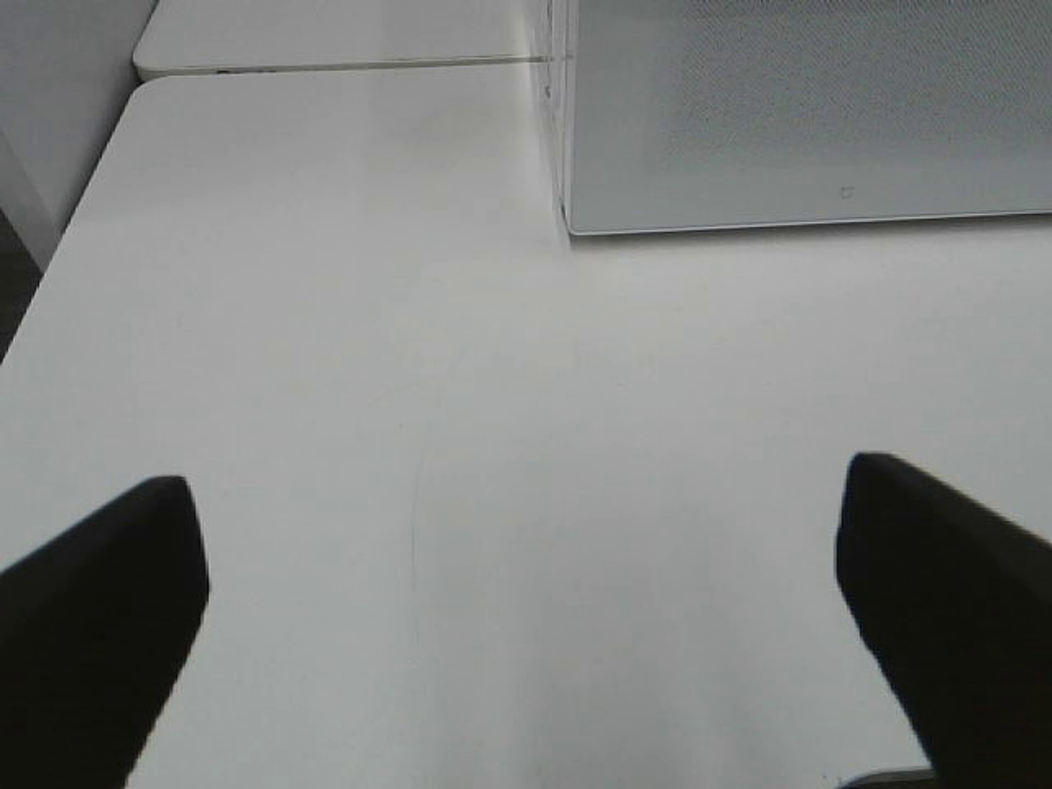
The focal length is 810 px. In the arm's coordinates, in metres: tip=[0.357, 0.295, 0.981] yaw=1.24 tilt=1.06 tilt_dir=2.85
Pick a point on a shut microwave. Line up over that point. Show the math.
Shut microwave: at (806, 115)
Where the gripper would land: below the image
Gap right in the image ~ 0.157 m
Gap up in the image ~ 0.358 m
Image right, in the arm's axes = (cos(yaw), sin(yaw)) = (cos(1.24), sin(1.24)) = (0.325, 0.946)
Image up, in the arm's axes = (-sin(yaw), cos(yaw)) = (-0.946, 0.325)
Move = gap right * image right + gap up * image up = 0.157 * (0.325, 0.946) + 0.358 * (-0.946, 0.325) = (-0.288, 0.265) m
New position = tip + move = (0.357, 0.295) + (-0.288, 0.265) = (0.069, 0.560) m
Length of the move = sqrt((-0.288)**2 + 0.265**2) = 0.391 m
Lined up already (within 0.02 m)? 0.391 >= 0.02, so no
